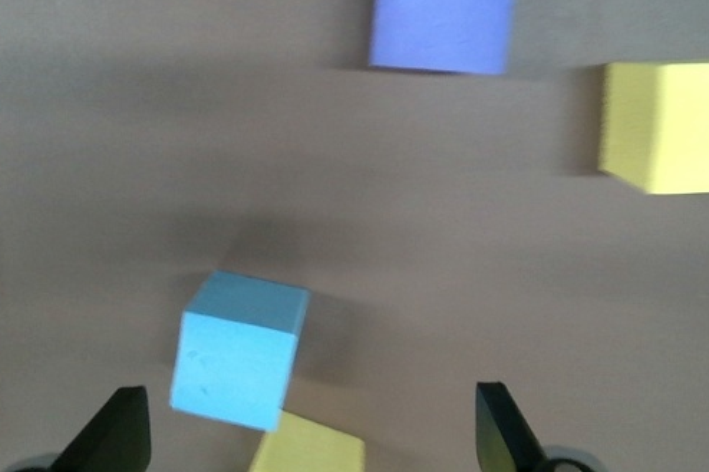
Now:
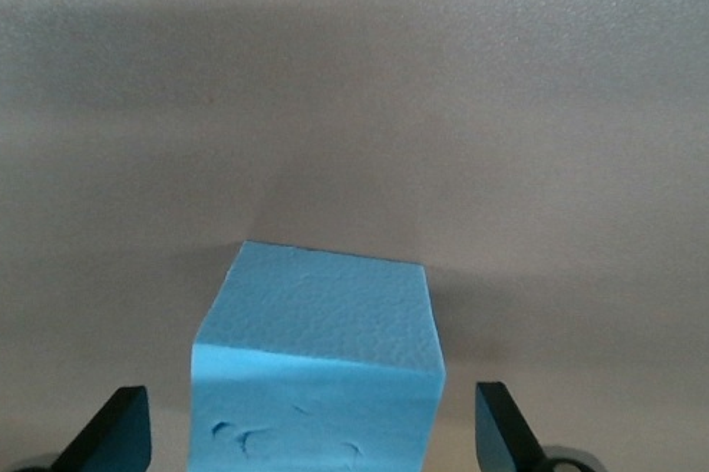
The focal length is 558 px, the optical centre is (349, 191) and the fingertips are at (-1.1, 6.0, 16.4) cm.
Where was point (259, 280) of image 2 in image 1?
[218, 289]
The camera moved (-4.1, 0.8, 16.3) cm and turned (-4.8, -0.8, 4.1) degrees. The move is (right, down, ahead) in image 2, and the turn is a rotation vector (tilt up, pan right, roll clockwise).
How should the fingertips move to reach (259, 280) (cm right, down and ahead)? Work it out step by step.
Same point in image 1: (218, 289)
Lens distortion: small
With the camera's turn undone = (218, 289) rotated by (4.8, 0.8, -4.1) degrees = (233, 250)
Parallax in y = 250 - 280 = -30 px
Pixels from centre = 250 - 191 = 59 px
Depth = (focal length * move down - pixels from centre * move ahead) / parallax = (558 * 0.8 - 59 * 16.3) / (-30) = (446.4 - 961.7) / (-30) = -515.3 / (-30) = 17.2 cm
Right of the camera = (x - centre x) * depth / focal length = (259 - 349) * 17.2 / 558 = -2.8 cm
Down from the camera = (y - centre y) * depth / focal length = (280 - 191) * 17.2 / 558 = 2.7 cm
Offset = (right, down, depth) - fingertips = (-2.8, 2.7, 17.2) - (-1.1, 6.0, 16.4) = (-1.7, -3.3, 0.8) cm
Between the fingers? no
